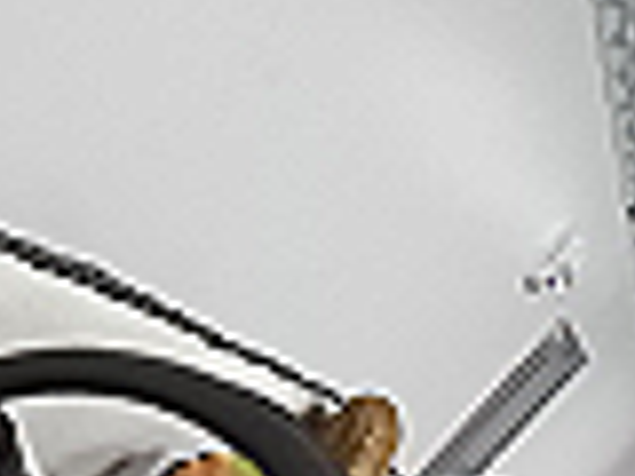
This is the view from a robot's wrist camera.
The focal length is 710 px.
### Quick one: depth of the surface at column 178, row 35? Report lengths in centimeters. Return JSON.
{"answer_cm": 55.1}

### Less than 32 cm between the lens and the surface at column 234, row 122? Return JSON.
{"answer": false}

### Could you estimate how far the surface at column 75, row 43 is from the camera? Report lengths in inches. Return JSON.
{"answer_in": 19.4}

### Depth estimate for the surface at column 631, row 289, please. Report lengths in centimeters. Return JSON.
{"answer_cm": 196.8}

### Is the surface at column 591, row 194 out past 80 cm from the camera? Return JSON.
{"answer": true}

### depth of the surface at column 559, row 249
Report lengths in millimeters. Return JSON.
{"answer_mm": 1409}

